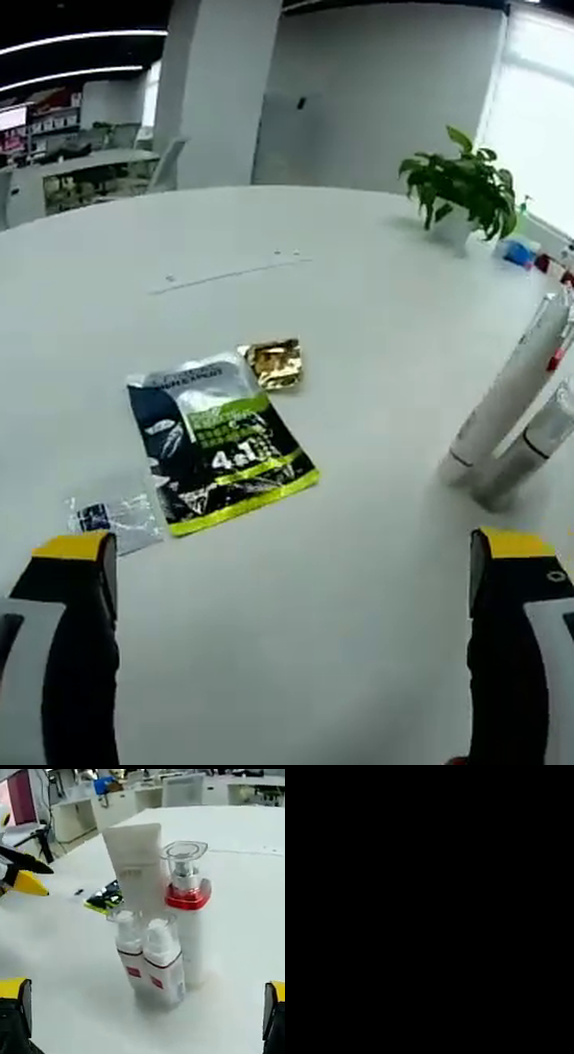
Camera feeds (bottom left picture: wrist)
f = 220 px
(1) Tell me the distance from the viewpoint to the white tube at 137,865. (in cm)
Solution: About 20.3 centimetres
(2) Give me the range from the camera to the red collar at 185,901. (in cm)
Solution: About 18.7 centimetres
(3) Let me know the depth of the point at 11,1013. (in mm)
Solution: About 72 millimetres
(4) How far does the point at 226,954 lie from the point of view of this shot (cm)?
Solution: About 28.2 centimetres
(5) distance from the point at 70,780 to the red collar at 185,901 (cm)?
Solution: About 574.2 centimetres
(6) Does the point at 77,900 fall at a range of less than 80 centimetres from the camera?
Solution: Yes
